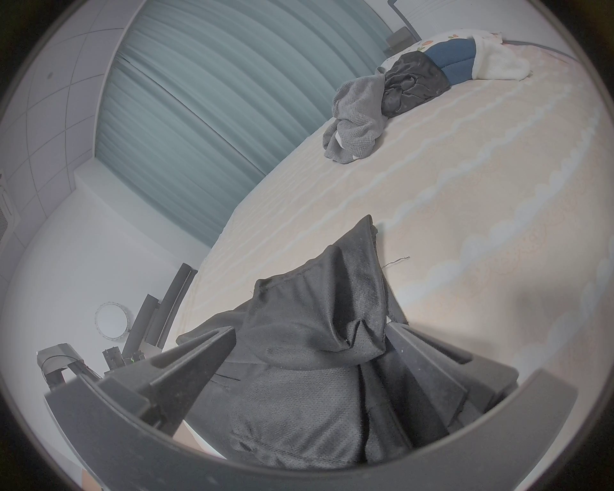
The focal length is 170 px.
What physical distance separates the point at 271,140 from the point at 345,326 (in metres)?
1.609

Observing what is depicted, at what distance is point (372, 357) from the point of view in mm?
87

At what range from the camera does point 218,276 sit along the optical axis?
50.9cm

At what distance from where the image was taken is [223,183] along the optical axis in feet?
5.394

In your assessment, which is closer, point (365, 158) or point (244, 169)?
point (365, 158)

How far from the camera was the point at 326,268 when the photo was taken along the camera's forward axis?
147 millimetres

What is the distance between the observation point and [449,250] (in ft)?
0.321

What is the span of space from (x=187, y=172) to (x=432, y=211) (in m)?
2.178

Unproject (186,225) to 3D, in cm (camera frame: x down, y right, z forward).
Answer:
(-29.6, -177.1, 211.2)

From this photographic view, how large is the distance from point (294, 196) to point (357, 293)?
329 millimetres

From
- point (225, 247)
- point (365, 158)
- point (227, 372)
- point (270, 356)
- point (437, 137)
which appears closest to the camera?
point (270, 356)

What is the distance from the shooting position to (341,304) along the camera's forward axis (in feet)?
0.416

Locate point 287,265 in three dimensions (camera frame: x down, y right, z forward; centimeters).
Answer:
(2.9, -2.8, 24.3)

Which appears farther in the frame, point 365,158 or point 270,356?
point 365,158

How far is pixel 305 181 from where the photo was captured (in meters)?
0.413

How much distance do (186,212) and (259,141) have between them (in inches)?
56.55

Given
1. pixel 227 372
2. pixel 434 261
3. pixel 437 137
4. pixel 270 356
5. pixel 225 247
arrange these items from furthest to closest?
pixel 225 247, pixel 227 372, pixel 437 137, pixel 270 356, pixel 434 261

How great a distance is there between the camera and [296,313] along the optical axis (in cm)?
15.2

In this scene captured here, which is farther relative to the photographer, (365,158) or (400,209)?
(365,158)

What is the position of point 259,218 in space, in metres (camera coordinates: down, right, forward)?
(-0.089, -0.153, 0.528)

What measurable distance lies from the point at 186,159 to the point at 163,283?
5.388ft

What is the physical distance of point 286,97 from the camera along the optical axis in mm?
1054

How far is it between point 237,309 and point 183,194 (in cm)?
218.3
